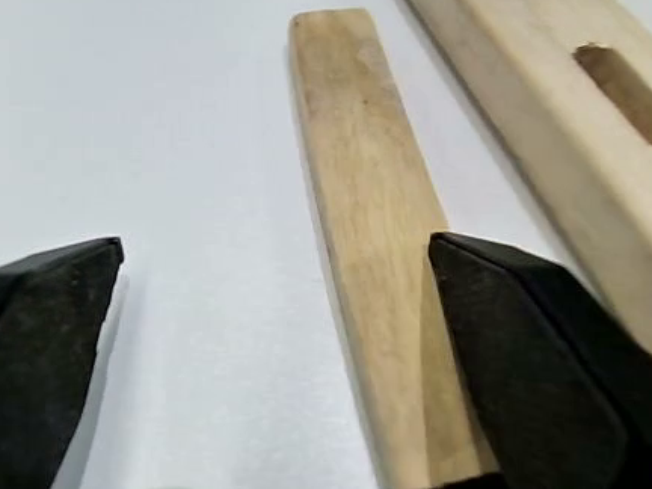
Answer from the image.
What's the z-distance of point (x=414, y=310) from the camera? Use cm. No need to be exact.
9 cm
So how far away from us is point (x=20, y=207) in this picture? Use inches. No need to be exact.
4 in
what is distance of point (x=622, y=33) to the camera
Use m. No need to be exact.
0.11 m
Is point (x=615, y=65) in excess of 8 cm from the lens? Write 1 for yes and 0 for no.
1
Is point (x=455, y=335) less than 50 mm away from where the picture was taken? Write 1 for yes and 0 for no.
0
